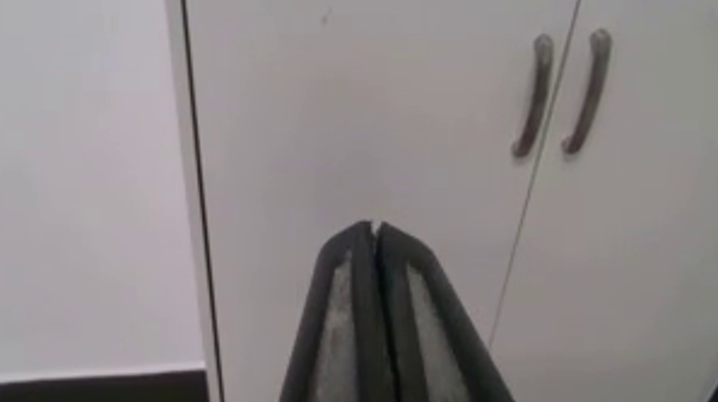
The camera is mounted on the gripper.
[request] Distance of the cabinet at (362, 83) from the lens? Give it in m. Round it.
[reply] approximately 0.55 m
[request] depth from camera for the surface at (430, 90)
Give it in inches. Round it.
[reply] approximately 22 in
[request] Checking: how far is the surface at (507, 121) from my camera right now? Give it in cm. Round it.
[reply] approximately 59 cm
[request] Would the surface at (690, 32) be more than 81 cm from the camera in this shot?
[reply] no
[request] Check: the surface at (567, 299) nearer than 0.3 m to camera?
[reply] no
